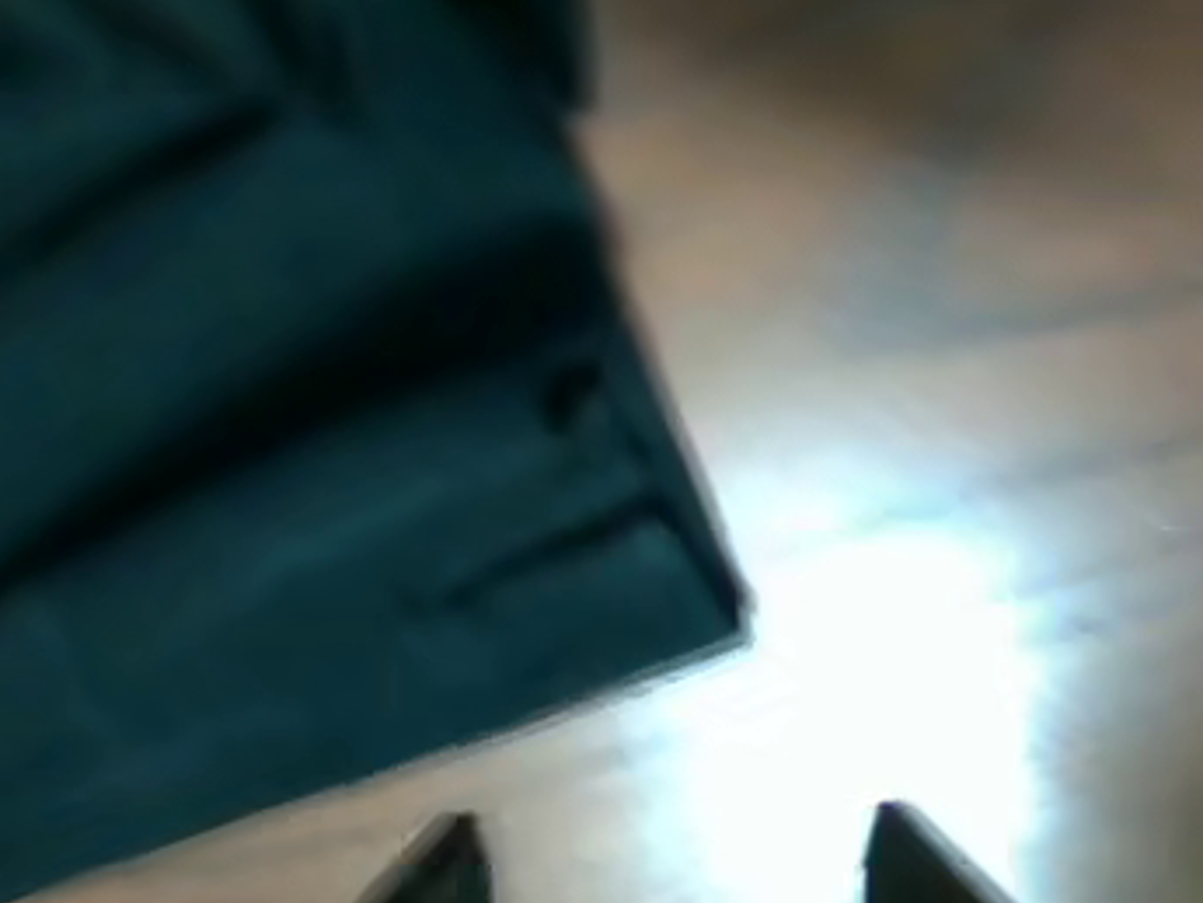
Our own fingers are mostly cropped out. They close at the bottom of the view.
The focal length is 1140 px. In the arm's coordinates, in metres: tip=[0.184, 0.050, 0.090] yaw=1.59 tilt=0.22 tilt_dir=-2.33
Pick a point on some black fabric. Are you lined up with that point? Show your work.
Black fabric: at (134, 500)
Spot straight below the gripper: (769, 524)
Gap right in the image ~ -0.116 m
Gap up in the image ~ 0.000 m
Image right, in the arm's axes = (cos(yaw), sin(yaw)) = (cos(1.59), sin(1.59)) = (-0.019, 1.000)
Image up, in the arm's axes = (-sin(yaw), cos(yaw)) = (-1.000, -0.019)
Move = gap right * image right + gap up * image up = -0.116 * (-0.019, 1.000) + 0.000 * (-1.000, -0.019) = (0.002, -0.116) m
Goal = tip + move = (0.184, 0.050) + (0.002, -0.116) = (0.186, -0.066) m
Length of the move = sqrt(0.002**2 + (-0.116)**2) = 0.116 m
Lined up (within 0.02 m)? 0.116 >= 0.02, so no
